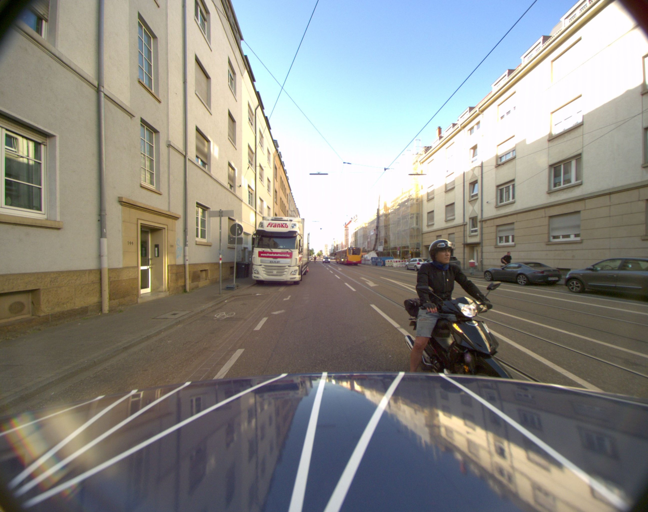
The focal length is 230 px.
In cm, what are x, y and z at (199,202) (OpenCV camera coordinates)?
(-572, -257, 1035)

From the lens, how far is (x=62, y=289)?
15.5 feet

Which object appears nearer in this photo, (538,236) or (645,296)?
(645,296)

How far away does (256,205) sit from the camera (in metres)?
20.0

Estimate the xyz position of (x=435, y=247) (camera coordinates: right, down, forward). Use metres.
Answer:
(13.52, -1.32, 27.85)

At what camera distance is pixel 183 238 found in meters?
8.95

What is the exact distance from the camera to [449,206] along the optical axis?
25285 millimetres

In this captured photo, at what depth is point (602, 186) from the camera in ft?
38.3

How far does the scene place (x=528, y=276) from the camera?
11.8 metres

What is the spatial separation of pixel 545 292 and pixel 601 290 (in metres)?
2.11

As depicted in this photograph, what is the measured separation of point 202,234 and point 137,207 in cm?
477

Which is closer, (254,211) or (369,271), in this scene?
(254,211)

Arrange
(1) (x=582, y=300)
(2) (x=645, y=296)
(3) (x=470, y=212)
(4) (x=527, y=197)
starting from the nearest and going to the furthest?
(2) (x=645, y=296) → (1) (x=582, y=300) → (4) (x=527, y=197) → (3) (x=470, y=212)

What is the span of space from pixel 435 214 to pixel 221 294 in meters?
26.6

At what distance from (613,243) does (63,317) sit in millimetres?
20823

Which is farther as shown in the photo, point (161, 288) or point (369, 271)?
point (369, 271)

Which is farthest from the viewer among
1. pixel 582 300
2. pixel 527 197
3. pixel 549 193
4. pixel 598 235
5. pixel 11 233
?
pixel 527 197

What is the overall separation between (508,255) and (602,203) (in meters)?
5.03

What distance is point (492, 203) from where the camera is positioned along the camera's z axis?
19.0 meters

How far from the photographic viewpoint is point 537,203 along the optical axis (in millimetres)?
15074

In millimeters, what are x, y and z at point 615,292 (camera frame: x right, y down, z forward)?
(10717, 1262, 8397)

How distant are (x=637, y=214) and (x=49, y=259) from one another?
20691 mm

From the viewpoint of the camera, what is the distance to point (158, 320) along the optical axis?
224 inches
